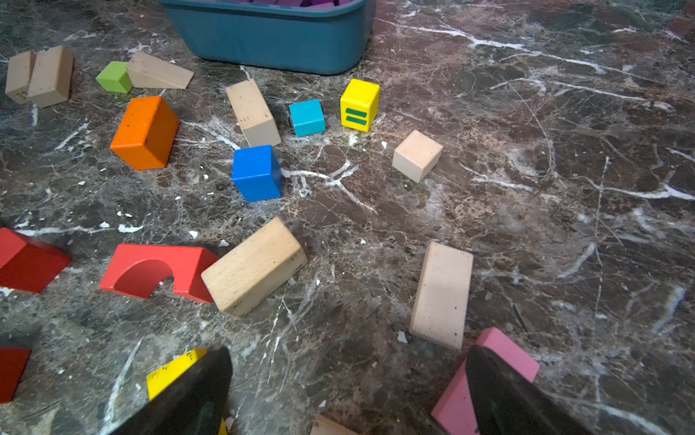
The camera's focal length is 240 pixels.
distance, fingertips to the pink block at <512, 353>: 0.109 metres.
